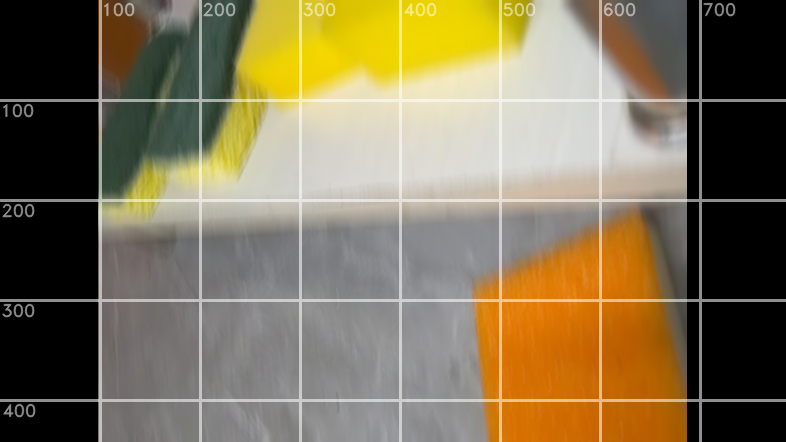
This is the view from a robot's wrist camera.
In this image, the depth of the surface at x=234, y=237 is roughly 42.6 cm.
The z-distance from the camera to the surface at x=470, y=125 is 18.2 cm.
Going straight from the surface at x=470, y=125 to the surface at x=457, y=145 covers 0.7 cm.
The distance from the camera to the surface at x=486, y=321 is 20.4 cm.
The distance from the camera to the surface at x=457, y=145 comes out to 18.3 cm.
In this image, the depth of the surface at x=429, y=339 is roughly 24.8 cm.
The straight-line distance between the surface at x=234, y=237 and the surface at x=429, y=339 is 22.1 cm.
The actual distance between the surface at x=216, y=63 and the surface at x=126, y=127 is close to 11.0 cm.
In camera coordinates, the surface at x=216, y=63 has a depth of 30.0 cm.
